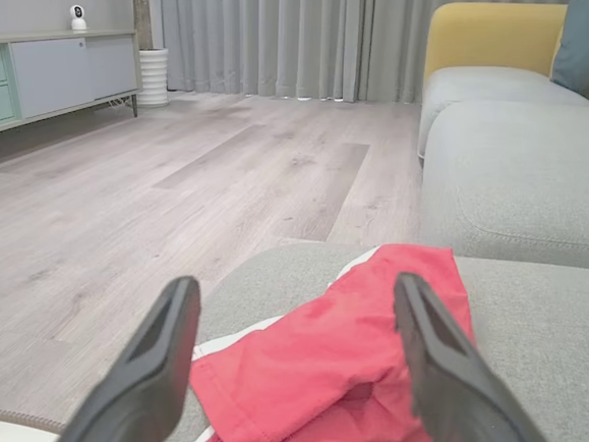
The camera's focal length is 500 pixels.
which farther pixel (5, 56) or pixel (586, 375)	Pixel (5, 56)
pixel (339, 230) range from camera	1.53 metres
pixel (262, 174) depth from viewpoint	2.06 metres
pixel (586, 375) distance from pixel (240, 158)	2.05 metres
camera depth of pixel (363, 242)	1.46 metres
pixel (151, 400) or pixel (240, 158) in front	Pixel (151, 400)
